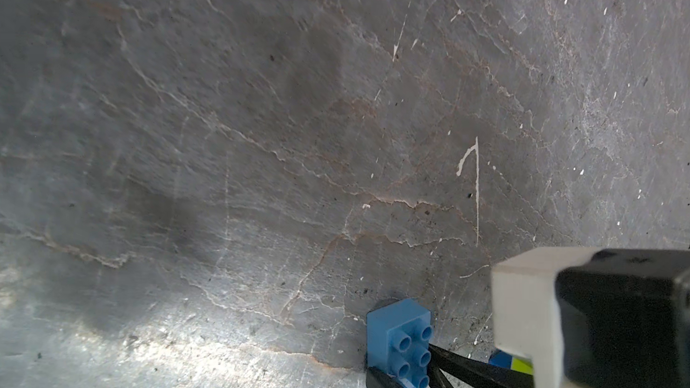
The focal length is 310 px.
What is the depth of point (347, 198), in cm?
15.1
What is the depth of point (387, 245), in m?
0.173
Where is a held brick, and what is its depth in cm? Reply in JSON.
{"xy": [404, 349], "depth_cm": 17.4}
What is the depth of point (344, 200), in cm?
15.0
